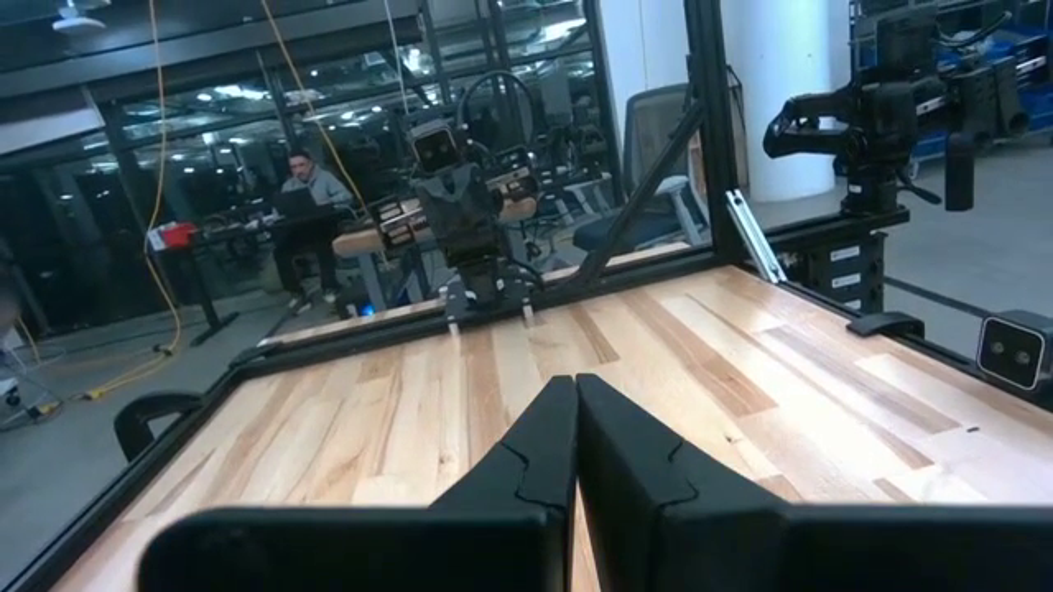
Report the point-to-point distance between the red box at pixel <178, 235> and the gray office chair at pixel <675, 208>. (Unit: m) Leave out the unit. 3.591
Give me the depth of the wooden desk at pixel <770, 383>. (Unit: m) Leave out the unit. 0.462
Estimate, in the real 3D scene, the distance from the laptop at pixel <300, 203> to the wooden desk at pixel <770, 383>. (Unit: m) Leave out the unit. 3.849
